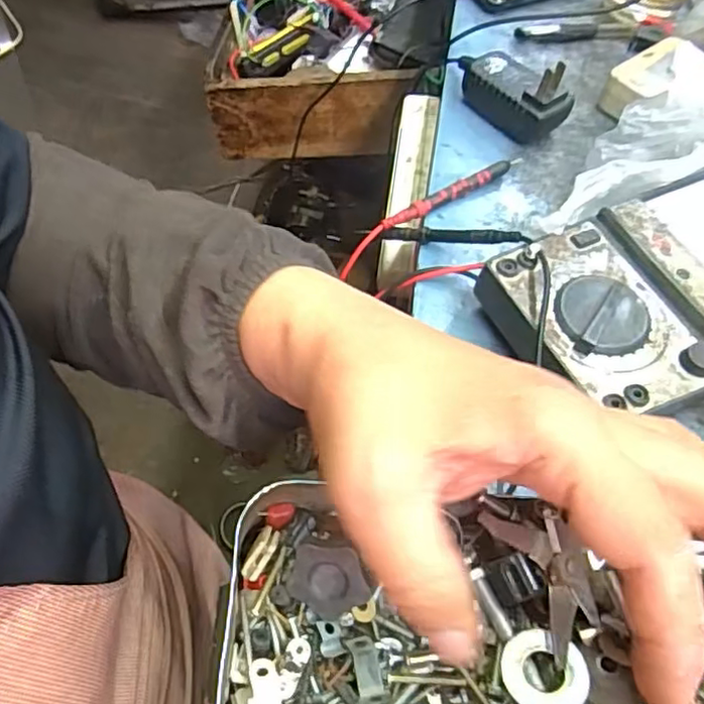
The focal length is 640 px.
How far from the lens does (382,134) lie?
0.73 m

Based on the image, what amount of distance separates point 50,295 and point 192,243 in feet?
0.29

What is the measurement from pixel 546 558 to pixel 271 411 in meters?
0.13

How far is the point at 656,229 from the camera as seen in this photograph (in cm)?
37.6

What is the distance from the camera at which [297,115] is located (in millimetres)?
710

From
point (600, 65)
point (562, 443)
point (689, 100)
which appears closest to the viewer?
point (562, 443)

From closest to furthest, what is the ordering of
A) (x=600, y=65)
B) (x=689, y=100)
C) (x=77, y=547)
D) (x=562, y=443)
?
(x=562, y=443)
(x=77, y=547)
(x=689, y=100)
(x=600, y=65)

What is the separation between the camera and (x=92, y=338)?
302 mm

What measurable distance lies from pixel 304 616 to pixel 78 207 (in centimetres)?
21.5

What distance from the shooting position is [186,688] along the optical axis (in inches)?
11.49

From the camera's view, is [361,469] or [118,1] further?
[118,1]

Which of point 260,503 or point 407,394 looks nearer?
point 407,394

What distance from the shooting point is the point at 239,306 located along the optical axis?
0.25m

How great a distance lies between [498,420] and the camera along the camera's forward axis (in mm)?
198

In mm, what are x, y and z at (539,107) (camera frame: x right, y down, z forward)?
(123, -164, 452)

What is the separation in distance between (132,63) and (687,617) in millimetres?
2132

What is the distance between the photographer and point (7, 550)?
192 millimetres

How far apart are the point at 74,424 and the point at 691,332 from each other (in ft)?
0.99

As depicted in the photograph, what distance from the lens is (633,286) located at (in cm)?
36.3

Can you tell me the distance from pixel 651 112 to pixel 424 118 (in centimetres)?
18.3

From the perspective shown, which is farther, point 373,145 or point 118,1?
point 118,1

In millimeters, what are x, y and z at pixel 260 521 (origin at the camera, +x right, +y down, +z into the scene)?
(-41, 74, 276)

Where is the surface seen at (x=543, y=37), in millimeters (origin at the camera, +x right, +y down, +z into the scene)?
(151, -254, 544)
